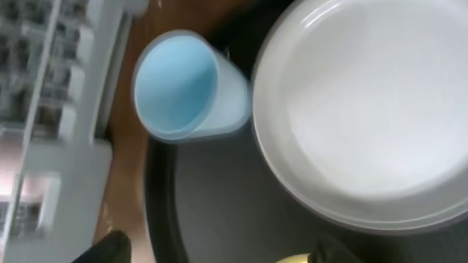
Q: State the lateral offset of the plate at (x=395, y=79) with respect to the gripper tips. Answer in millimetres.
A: Right: 131 mm
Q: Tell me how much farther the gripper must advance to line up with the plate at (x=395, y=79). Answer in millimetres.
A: 184 mm
